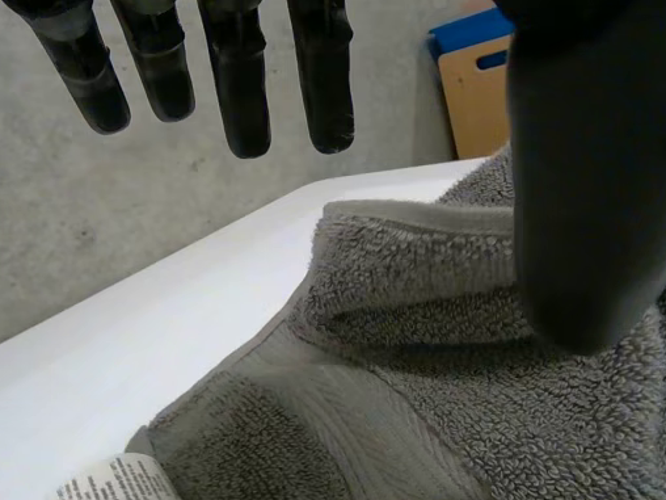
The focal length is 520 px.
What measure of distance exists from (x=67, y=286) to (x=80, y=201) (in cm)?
11.1

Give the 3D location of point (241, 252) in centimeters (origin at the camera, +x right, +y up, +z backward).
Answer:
(-11.8, -0.4, -66.6)

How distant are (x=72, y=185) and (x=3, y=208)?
8.7 cm

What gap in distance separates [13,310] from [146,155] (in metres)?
0.270

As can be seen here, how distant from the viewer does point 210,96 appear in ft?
2.683

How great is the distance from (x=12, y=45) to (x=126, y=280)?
12.27 inches

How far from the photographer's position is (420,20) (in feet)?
4.192

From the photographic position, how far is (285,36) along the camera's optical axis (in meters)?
0.942

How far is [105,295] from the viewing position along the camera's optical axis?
64.3cm

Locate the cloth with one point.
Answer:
(429, 379)

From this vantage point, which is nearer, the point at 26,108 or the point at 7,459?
the point at 7,459

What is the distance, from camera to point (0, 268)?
587 mm

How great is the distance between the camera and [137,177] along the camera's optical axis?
2.361ft

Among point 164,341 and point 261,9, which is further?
point 261,9

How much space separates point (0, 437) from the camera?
0.366 metres

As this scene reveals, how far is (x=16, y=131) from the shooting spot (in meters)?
0.604

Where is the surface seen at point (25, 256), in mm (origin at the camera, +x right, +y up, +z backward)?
(-368, -8, -608)

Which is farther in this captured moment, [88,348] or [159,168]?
[159,168]
